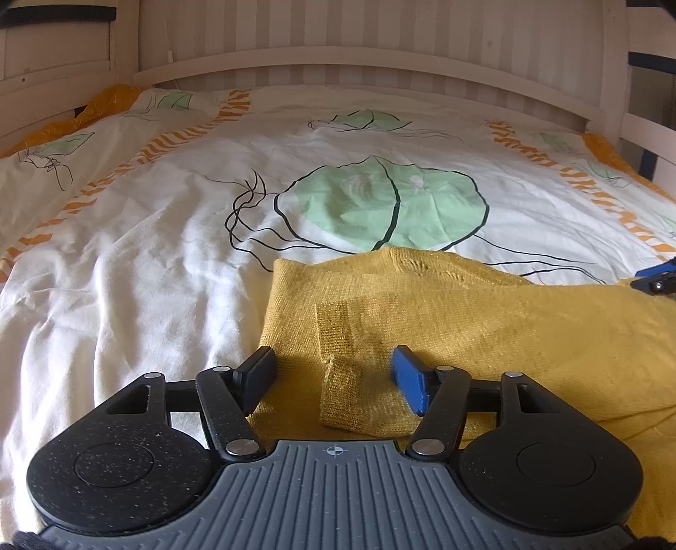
**How much distance separates the camera from the white duvet @ 148,262?
Options: 8.1 inches | 13.8 inches**
8.1 inches

**What's the z-distance of the mustard-yellow knitted garment @ 486,322 from the camera?
Options: 4.0 inches | 6.2 inches**
6.2 inches

**Guess how far the white wooden headboard @ 359,64 is from the lens.
Options: 33.2 inches | 9.0 inches | 17.3 inches | 4.7 inches**
33.2 inches

